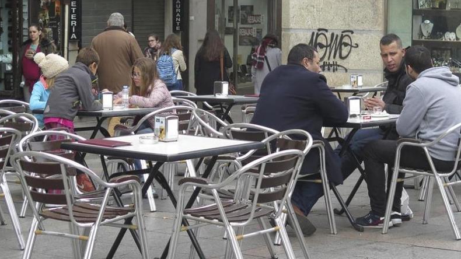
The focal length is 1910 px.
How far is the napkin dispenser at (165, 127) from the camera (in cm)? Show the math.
Opposite edges: (166, 115), (166, 142)
Physical size ≈ 17.6 cm
Size in the image = 142 − 115 = 27 px
Depth = focal length × physical size / size in the image = 1910 × 17.6 / 27 = 1245.0 cm
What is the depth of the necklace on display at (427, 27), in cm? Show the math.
Opposite edges: (426, 19), (426, 38)
Physical size ≈ 29.5 cm
Size in the image = 38 − 19 = 19 px
Depth = focal length × physical size / size in the image = 1910 × 29.5 / 19 = 2965.5 cm
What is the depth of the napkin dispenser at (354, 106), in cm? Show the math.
Opposite edges: (353, 95), (353, 117)
Physical size ≈ 18.9 cm
Size in the image = 117 − 95 = 22 px
Depth = focal length × physical size / size in the image = 1910 × 18.9 / 22 = 1640.9 cm
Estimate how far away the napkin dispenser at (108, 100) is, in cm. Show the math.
Opposite edges: (108, 90), (108, 109)
Physical size ≈ 17.9 cm
Size in the image = 109 − 90 = 19 px
Depth = focal length × physical size / size in the image = 1910 × 17.9 / 19 = 1799.4 cm
